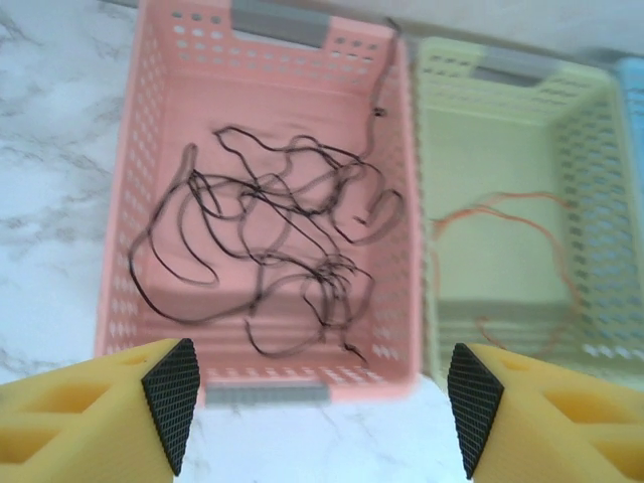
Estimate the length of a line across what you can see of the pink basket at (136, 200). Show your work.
Real size ≈ 21.3 cm
Opposite edges: (115, 185), (417, 211)
Size in pixels = sqrt((417 - 115)^2 + (211 - 185)^2) = 303 px
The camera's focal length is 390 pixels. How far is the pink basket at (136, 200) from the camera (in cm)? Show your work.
Distance from the camera = focal length * real size / size in pixels = 390 * 21.3 / 303 = 27.4 cm
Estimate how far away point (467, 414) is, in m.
0.090
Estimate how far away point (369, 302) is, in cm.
35.3
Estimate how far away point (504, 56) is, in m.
0.355
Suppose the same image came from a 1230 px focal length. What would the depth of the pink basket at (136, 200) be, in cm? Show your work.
Distance from the camera = focal length * real size / size in pixels = 1230 * 21.3 / 303 = 86.5 cm
